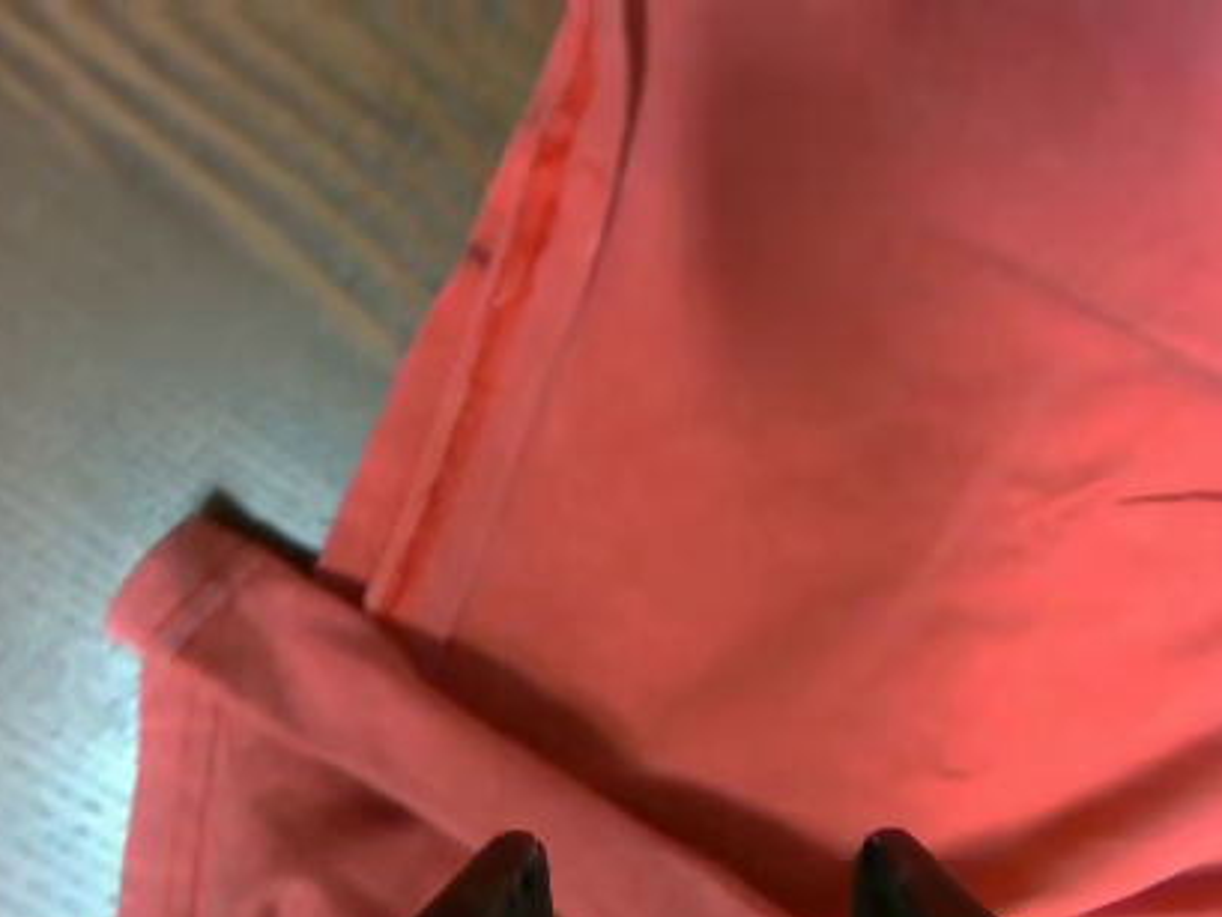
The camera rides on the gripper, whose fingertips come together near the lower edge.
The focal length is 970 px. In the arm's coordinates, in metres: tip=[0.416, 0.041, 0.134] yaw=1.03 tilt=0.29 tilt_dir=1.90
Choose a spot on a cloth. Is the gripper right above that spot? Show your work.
Cloth: at (1005, 482)
Where the gripper would land: (583, 538)
Offset right in the image ≈ 0.107 m
Offset up in the image ≈ 0.012 m
Image right, in the arm's axes = (cos(yaw), sin(yaw)) = (cos(1.03), sin(1.03)) = (0.515, 0.857)
Image up, in the arm's axes = (-sin(yaw), cos(yaw)) = (-0.857, 0.515)
Move = offset right × image right + offset up × image up = 0.107 × (0.515, 0.857) + 0.012 × (-0.857, 0.515) = (0.045, 0.098) m
New position = tip + move = (0.416, 0.041) + (0.045, 0.098) = (0.461, 0.139) m
Distance to move = √(0.045² + 0.098²) = 0.108 m
Lined up (within 0.02 m)? 0.108 ≥ 0.02, so no
